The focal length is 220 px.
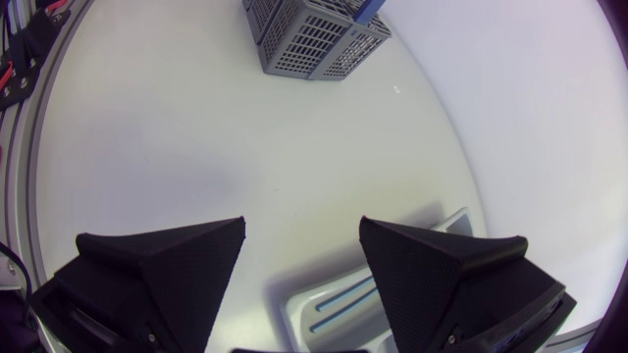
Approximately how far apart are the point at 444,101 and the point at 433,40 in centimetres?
21.1

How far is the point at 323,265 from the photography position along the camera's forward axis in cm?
22.0

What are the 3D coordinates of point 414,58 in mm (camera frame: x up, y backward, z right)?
(365, -631, 373)

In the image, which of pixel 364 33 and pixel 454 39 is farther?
pixel 454 39

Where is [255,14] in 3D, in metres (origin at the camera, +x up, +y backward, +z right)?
(0.237, -0.285, -0.077)

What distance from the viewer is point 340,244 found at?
239 mm

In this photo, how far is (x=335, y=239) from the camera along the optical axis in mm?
239

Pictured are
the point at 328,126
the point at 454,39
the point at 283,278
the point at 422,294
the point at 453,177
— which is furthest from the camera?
the point at 454,39

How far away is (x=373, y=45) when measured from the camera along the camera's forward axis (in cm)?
26.4

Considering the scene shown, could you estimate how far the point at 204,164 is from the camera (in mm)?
199

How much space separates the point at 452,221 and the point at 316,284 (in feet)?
0.790

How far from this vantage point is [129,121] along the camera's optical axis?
171mm

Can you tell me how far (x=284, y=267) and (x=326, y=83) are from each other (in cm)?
26.6

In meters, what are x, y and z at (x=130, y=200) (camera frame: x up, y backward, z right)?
(-0.031, -0.151, -0.154)

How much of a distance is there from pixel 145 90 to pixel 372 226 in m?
0.250

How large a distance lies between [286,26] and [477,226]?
63.3 centimetres

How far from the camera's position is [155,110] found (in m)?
0.189

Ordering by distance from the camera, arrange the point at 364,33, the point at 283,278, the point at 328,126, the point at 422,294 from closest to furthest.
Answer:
1. the point at 422,294
2. the point at 283,278
3. the point at 364,33
4. the point at 328,126

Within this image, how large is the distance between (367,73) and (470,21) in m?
0.461

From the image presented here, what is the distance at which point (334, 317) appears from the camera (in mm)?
198

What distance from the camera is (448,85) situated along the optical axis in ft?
1.850

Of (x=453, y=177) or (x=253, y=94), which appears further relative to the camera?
(x=453, y=177)
